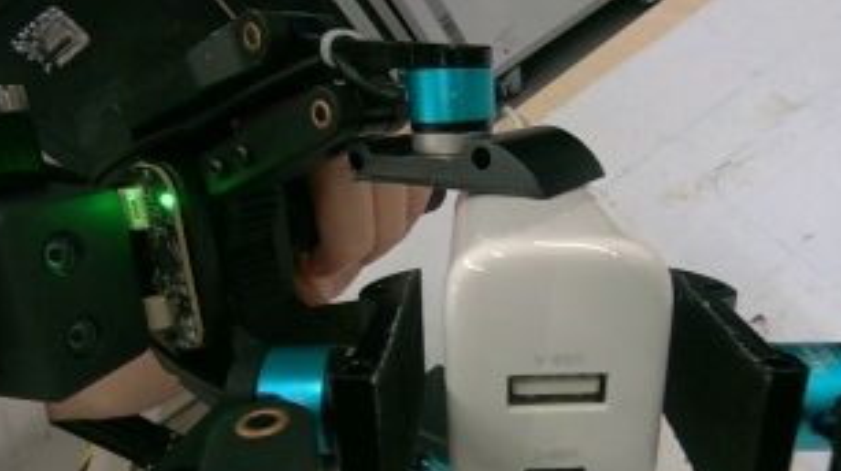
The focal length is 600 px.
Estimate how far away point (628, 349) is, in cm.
9.4
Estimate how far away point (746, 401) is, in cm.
7.5
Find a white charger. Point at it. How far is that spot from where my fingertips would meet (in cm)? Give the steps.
Where the fingertips would meet: at (525, 316), depth ~ 11.2 cm
White charger: at (557, 308), depth ~ 9.1 cm
Forward = object depth - fingertip depth = 9.1 - 11.2 = -2.1 cm
Right of the fingertips ~ 0.3 cm
Down from the fingertips ~ -0.2 cm
Straight-line distance = sqrt(forward**2 + right**2 + down**2) = sqrt((-2.1)**2 + 0.3**2 + (-0.2)**2) = 2.1 cm
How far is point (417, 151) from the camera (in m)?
0.108
